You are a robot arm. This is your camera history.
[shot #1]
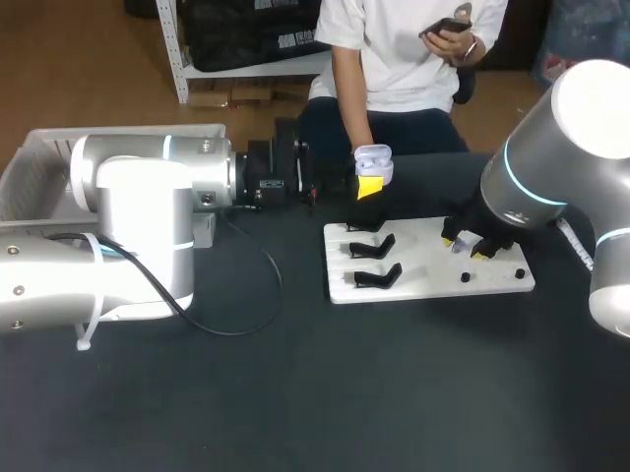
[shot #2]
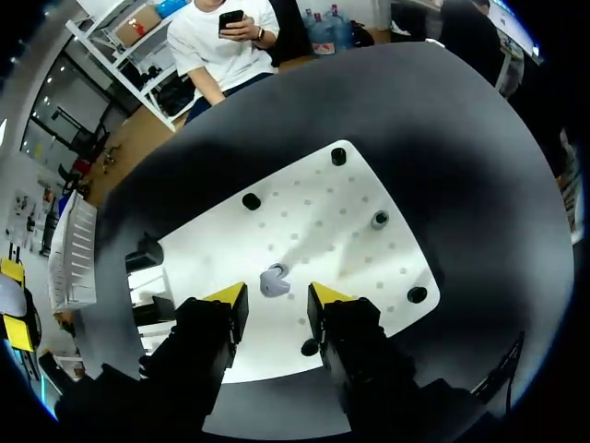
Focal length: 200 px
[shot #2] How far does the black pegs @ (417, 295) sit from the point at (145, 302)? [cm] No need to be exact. 26
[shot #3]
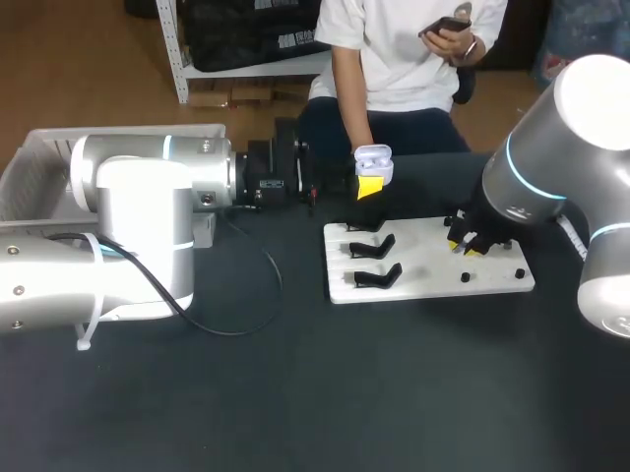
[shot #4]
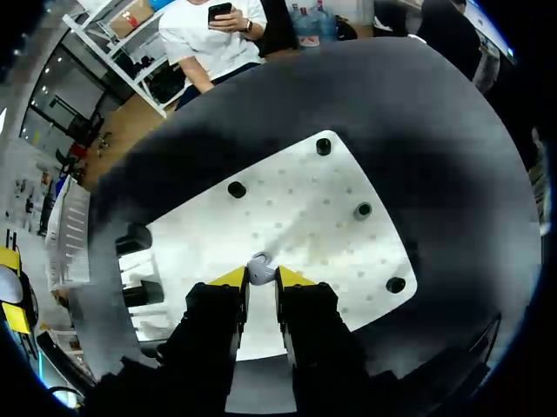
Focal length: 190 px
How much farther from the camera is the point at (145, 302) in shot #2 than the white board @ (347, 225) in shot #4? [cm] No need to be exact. 4
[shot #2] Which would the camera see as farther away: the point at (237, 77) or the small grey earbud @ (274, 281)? point at (237, 77)
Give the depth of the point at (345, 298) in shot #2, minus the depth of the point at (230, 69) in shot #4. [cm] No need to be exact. -56
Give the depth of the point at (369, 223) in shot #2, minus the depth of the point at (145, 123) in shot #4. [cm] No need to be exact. -156
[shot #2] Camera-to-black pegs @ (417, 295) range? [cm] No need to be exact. 10
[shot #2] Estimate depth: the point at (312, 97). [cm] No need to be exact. 20
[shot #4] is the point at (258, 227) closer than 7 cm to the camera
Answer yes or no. No
